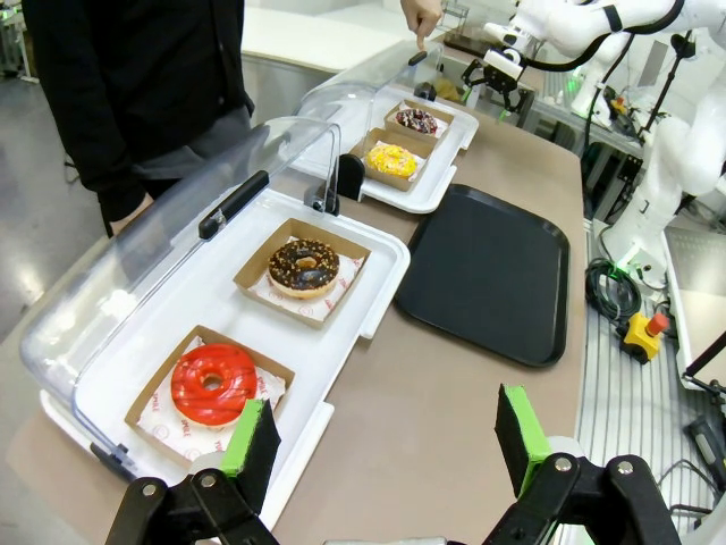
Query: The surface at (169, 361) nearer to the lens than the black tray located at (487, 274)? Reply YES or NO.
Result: YES
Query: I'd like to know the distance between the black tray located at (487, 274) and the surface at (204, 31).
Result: 59.1 cm
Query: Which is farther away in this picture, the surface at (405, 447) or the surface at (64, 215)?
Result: The surface at (64, 215)
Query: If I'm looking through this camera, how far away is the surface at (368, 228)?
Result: 60.9 cm
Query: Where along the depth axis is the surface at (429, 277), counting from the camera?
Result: 59.6 cm
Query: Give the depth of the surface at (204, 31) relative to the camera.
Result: 53.3 cm
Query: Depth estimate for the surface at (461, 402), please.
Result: 46.9 cm
